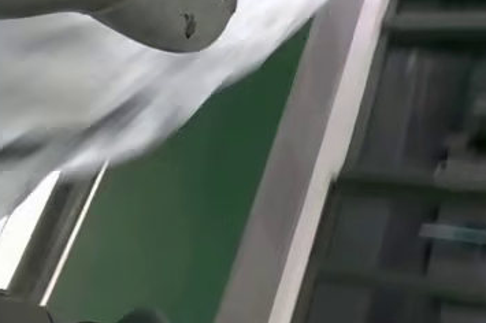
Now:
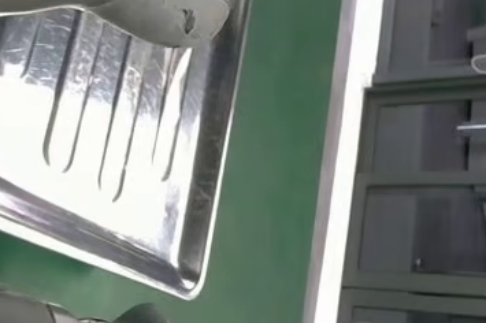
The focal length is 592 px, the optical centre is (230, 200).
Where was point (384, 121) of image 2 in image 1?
[346, 211]
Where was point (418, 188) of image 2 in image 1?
[373, 283]
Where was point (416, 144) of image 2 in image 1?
[377, 239]
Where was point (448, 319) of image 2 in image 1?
out of view
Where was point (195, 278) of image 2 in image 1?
out of view
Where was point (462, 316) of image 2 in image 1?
out of view
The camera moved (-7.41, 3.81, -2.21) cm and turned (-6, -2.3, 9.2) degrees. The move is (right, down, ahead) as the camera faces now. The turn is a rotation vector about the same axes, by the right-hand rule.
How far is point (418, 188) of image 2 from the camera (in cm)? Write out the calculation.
In image 1: (373, 283)
Lens distortion: small
Corrected for the turn = (373, 283) rotated by (6, 2.3, -9.2) degrees = (404, 195)
Disparity in x = 404 − 418 = -14 px
Pixels from centre = 404 − 230 = 174 px
Depth = (focal length × move right − pixels from centre × move ahead) / disparity = (592 × (-7.41) − 174 × (-2.21)) / (-14) = (-4386.72 − (-384.54)) / (-14) = -4002.18 / (-14) = 285.9 cm
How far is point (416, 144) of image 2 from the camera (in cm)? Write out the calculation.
In image 1: (377, 239)
Lens distortion: small
Corrected for the turn = (377, 239) rotated by (6, 2.3, -9.2) degrees = (402, 151)
Disparity in x = 402 − 416 = -14 px
Pixels from centre = 402 − 230 = 172 px
Depth = (focal length × move right − pixels from centre × move ahead) / disparity = (592 × (-7.41) − 172 × (-2.21)) / (-14) = (-4386.72 − (-380.12)) / (-14) = -4006.6 / (-14) = 286.2 cm
